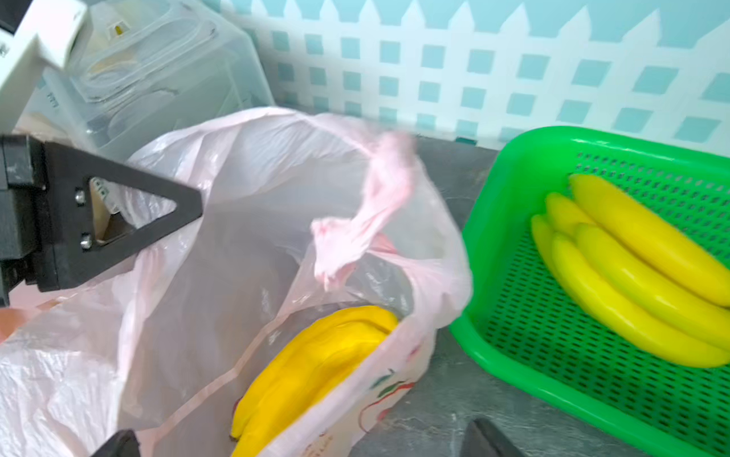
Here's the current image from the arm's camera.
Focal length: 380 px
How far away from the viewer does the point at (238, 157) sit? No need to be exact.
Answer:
226 millimetres
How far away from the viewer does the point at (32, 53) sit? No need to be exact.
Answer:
160 millimetres
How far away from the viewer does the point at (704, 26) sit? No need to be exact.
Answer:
456 millimetres
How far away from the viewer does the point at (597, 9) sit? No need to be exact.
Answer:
470 millimetres
